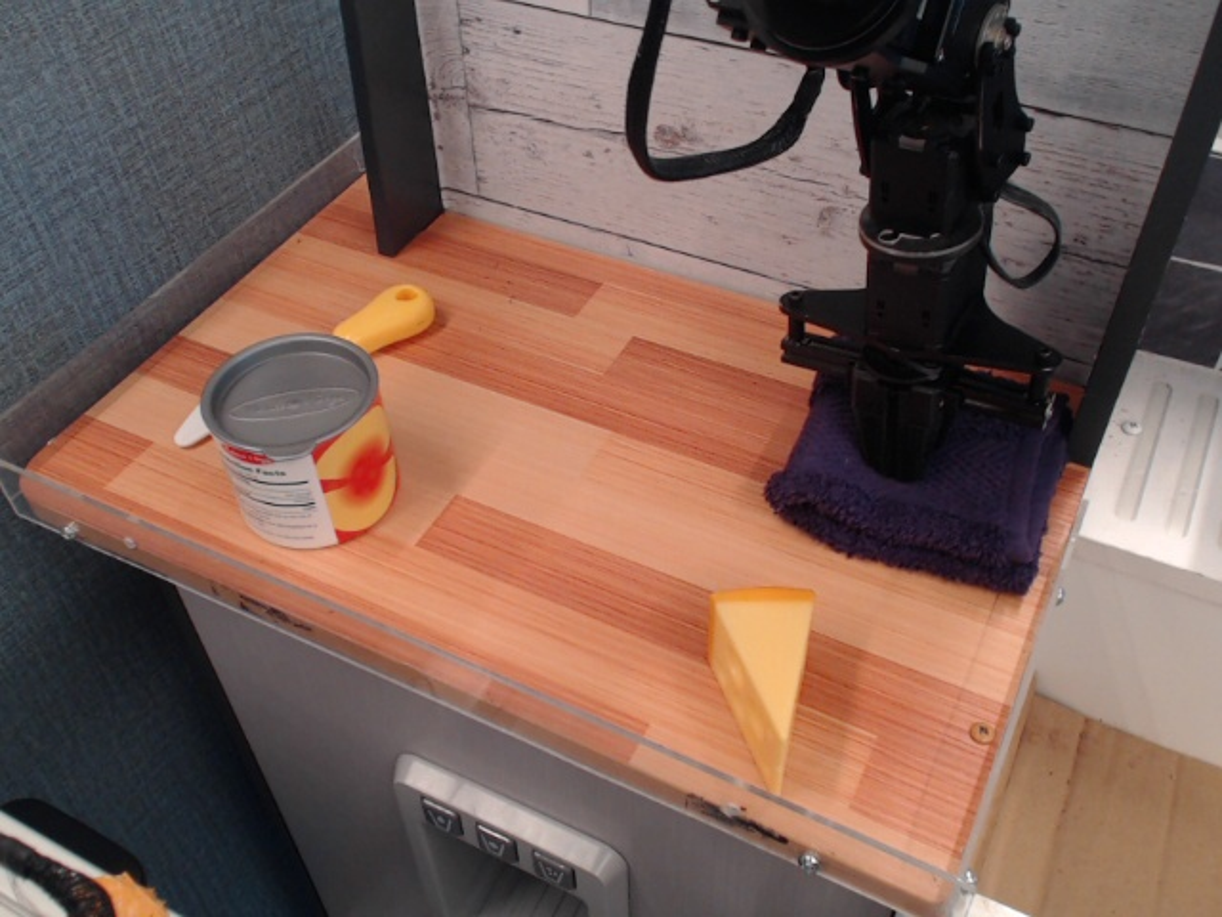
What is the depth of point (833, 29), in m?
0.276
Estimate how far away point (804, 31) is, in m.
0.280
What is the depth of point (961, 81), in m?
0.323
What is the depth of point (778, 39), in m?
0.290
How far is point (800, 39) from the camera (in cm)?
28.0
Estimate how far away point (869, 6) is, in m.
0.271
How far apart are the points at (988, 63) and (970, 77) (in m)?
0.010
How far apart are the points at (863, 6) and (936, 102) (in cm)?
6.5
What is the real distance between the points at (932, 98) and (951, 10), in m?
0.023
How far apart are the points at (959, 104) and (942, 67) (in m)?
0.021
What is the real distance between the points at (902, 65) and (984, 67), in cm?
3.7
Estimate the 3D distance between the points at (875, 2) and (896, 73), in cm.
3.9
